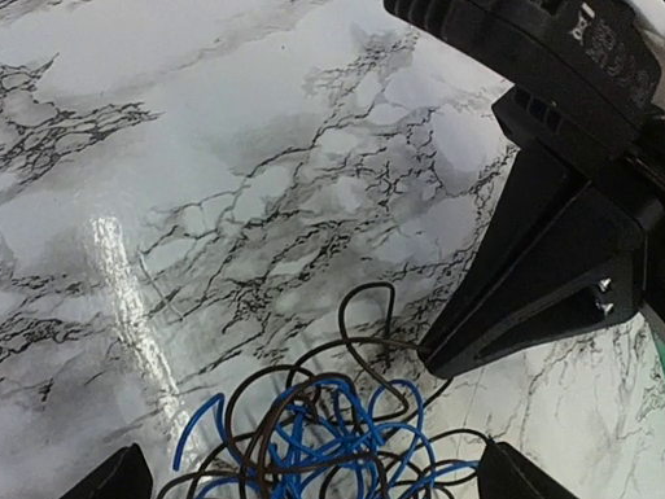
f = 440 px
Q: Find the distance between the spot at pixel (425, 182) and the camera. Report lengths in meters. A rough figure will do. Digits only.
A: 0.21
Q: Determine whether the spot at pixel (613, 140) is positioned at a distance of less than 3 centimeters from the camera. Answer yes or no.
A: No
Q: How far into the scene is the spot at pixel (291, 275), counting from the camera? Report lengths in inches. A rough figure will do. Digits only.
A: 7
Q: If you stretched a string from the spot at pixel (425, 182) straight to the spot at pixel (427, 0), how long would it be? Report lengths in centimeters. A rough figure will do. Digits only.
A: 16
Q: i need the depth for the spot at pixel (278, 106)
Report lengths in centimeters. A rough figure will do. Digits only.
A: 19
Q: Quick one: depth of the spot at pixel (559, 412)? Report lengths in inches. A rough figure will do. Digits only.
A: 8
